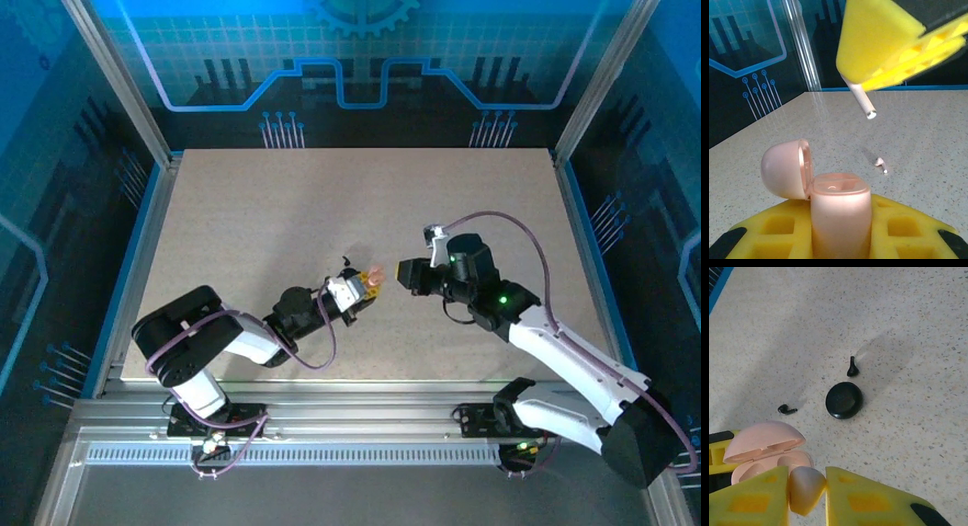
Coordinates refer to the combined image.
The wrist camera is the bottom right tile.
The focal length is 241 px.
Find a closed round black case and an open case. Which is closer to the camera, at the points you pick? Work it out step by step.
Closed round black case: pixel (844, 400), depth: about 30.0 cm
Open case: pixel (767, 452), depth: about 13.6 cm
Compare the depths: 13.6 < 30.0
Closer: open case
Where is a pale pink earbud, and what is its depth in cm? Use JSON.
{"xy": [806, 488], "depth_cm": 7.7}
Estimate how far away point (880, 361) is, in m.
0.312
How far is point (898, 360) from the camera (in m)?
0.297
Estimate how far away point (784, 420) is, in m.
0.368
